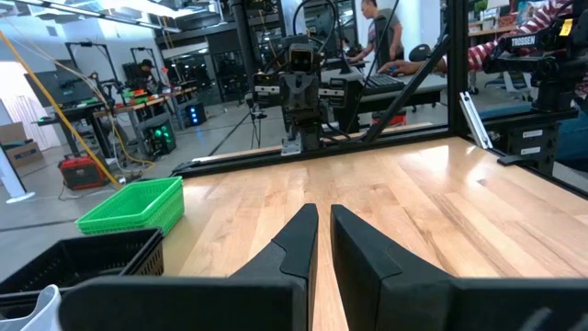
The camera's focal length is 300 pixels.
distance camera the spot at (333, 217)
~10 centimetres.
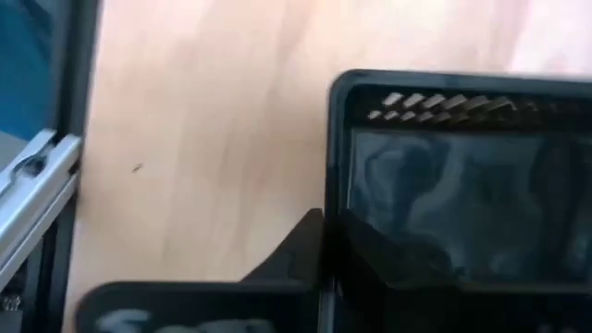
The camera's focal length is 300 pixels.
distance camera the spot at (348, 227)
~9 centimetres.
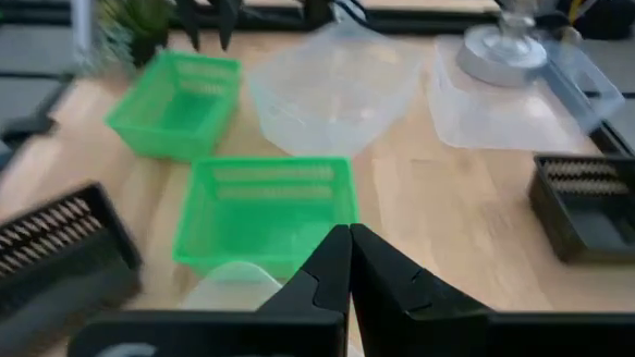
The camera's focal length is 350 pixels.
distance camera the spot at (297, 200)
~37 centimetres.
